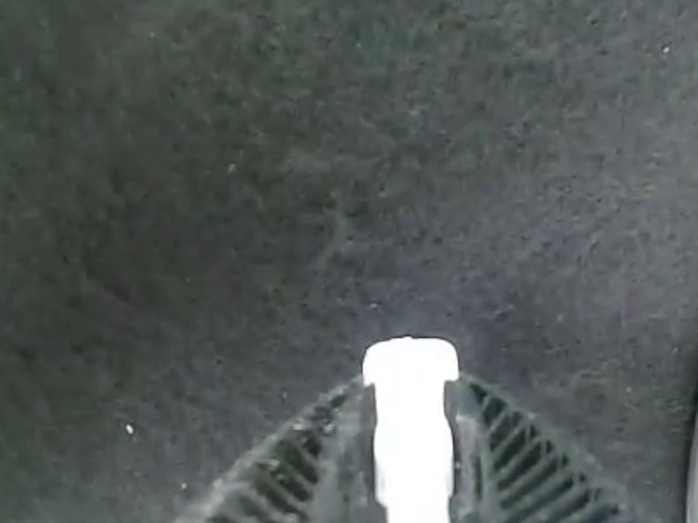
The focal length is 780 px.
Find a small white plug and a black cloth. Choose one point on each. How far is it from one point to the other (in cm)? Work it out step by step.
Small white plug: at (410, 370), depth ≈ 13.0 cm
Black cloth: at (244, 137), depth ≈ 14.5 cm
Difference in the image plane ≈ 5.2 cm
Depth difference = 14.5 - 13.0 = 1.5 cm
Total distance = sqrt(difference in the image plane^2 + depth difference^2) = sqrt(5.2^2 + 1.5^2) = 5.4 cm
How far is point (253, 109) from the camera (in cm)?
14.3
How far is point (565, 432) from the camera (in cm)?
16.6
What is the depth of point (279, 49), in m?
0.141
